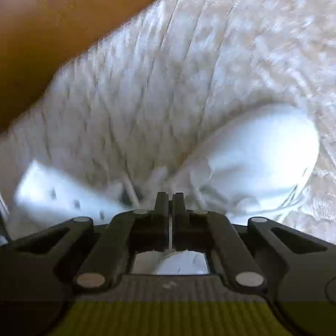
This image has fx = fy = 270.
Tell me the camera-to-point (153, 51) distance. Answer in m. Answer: 0.363 meters
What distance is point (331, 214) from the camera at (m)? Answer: 0.264 meters
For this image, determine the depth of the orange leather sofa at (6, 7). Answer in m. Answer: 0.295 meters
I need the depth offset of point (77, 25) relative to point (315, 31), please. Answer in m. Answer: 0.070 meters
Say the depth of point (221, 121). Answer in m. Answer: 0.316 meters
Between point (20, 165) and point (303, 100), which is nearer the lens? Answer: point (303, 100)
